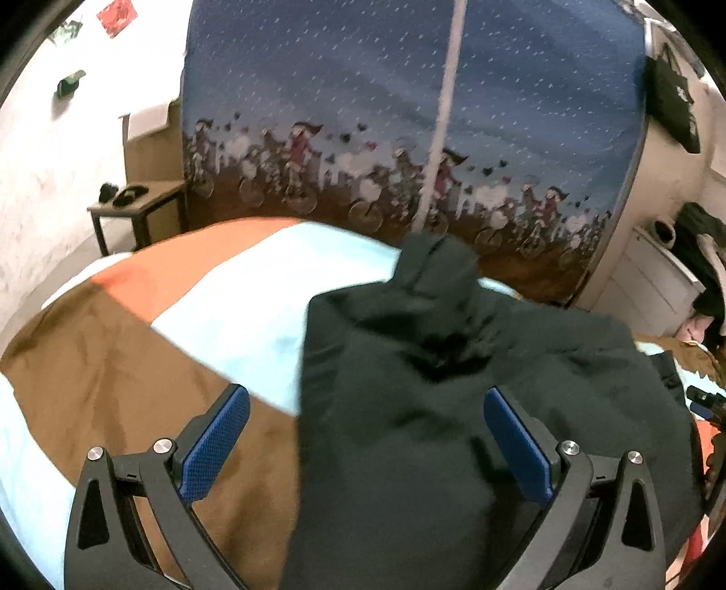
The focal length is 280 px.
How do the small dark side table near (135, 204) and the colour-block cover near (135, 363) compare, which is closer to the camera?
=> colour-block cover
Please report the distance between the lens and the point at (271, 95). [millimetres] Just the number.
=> 538
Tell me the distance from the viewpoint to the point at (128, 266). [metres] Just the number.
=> 0.172
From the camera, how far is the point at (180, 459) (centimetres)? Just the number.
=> 5.9
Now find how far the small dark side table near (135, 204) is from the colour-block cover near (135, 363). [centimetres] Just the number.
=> 71.5
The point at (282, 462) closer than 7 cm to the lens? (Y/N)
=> N.
